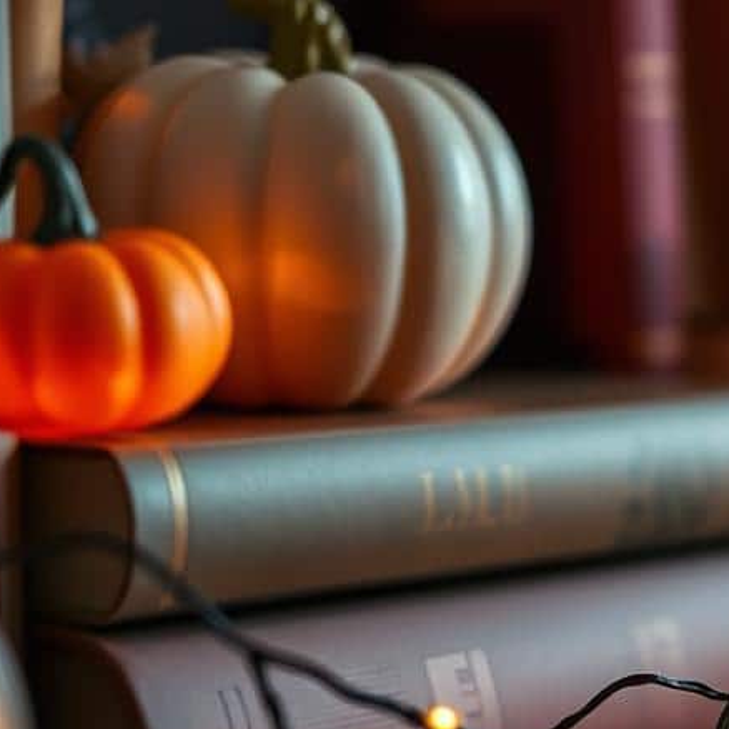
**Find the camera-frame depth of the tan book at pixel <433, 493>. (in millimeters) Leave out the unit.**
981

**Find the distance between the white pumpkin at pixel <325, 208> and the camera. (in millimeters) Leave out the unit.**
990

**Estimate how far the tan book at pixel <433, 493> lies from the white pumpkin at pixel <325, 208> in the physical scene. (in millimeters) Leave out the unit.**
84

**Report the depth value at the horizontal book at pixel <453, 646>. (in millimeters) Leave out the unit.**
987

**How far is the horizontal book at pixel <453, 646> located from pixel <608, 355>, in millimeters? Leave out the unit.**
194

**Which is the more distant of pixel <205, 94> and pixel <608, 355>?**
pixel <608, 355>

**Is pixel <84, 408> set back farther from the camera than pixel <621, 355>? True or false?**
False.

